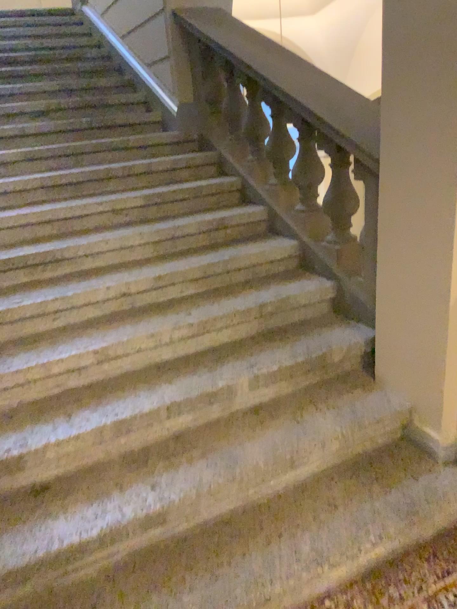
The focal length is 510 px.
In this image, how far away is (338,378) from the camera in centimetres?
228

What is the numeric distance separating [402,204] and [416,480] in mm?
1011

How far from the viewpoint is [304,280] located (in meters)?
2.65

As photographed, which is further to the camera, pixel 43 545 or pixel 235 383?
pixel 235 383

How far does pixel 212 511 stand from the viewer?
1.71 metres

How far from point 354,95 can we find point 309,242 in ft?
2.51

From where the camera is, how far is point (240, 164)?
10.8 feet

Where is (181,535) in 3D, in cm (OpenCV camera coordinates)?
(-15, 79, 169)

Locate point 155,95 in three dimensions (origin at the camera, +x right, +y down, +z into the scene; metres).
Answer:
(-0.56, -1.55, 3.87)

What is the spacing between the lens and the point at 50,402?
2.04 m

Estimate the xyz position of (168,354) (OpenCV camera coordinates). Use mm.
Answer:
(-257, 249, 2232)

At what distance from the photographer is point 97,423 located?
186 cm

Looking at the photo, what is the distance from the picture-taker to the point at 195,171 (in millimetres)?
3408

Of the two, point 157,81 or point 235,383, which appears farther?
point 157,81

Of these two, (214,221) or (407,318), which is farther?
(214,221)

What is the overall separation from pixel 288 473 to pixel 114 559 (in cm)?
64

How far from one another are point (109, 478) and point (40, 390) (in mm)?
473

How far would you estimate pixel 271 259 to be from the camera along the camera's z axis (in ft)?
8.99

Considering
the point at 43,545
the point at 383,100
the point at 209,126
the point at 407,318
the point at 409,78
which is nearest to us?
the point at 43,545

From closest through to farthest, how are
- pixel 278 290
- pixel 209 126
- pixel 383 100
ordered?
pixel 383 100 < pixel 278 290 < pixel 209 126

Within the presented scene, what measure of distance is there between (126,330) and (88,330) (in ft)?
0.65

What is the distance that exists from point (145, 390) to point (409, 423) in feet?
3.50

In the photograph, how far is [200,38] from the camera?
334cm
